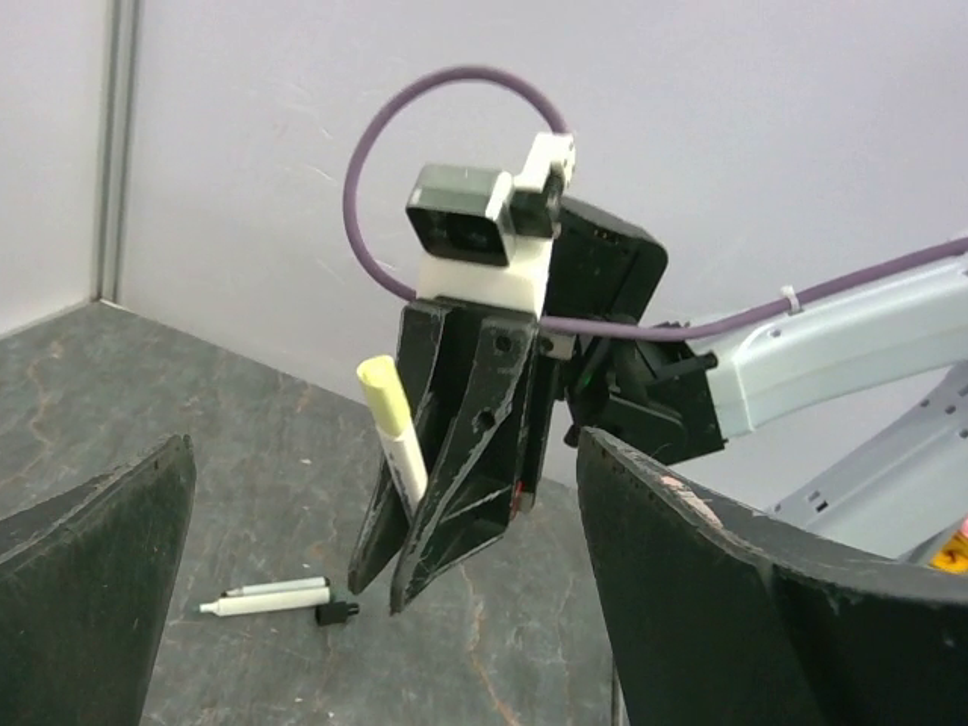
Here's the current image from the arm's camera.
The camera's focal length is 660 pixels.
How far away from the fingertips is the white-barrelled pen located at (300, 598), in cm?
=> 39.9 centimeters.
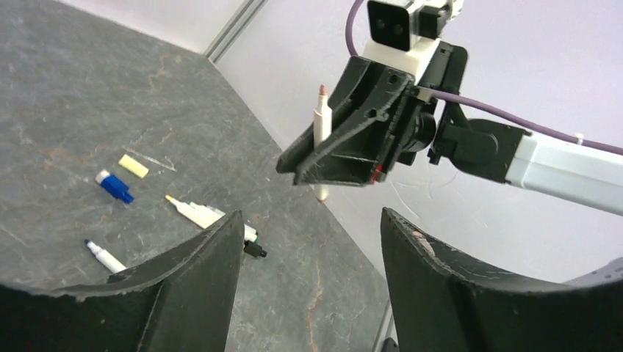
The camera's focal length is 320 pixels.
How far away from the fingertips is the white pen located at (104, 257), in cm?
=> 21.9 centimeters.
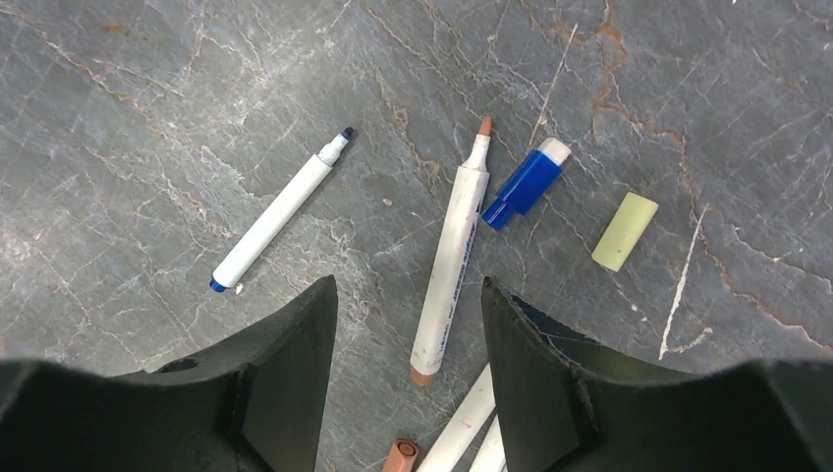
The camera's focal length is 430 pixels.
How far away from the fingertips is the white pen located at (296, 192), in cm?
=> 5.8 centimeters.
